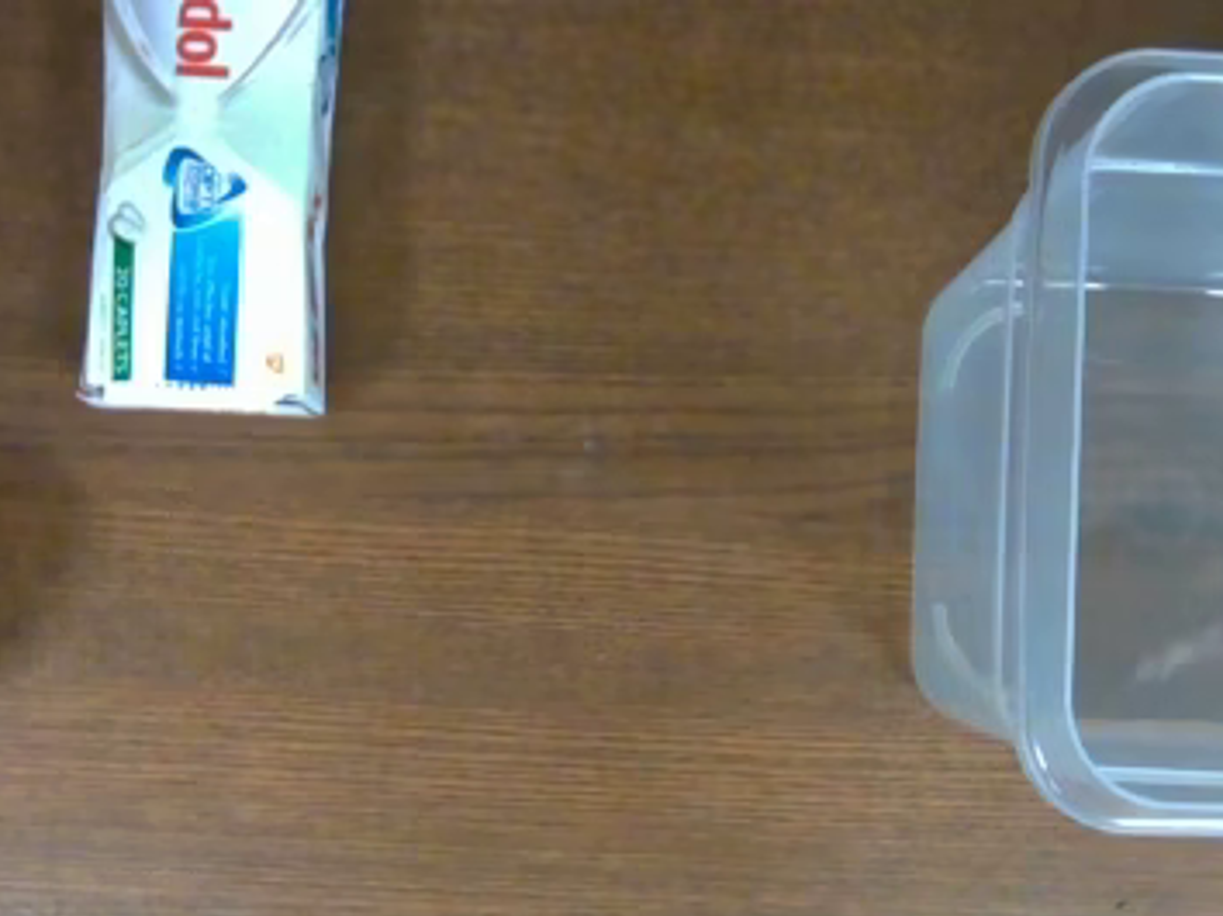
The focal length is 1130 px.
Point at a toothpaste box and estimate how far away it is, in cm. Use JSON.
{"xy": [205, 323], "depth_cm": 24.1}
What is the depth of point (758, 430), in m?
0.28
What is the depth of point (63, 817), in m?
0.27
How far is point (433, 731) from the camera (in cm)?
27.8
